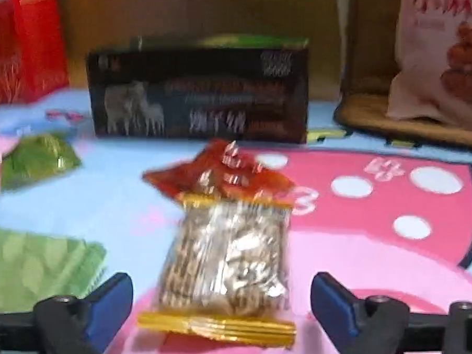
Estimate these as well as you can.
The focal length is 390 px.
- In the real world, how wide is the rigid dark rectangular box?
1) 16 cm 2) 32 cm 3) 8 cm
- 3
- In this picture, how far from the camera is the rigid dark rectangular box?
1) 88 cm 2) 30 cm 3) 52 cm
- 2
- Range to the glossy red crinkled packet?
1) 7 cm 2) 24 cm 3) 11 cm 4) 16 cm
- 2
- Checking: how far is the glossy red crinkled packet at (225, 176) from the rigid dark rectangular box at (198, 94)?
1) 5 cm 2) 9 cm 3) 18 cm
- 2
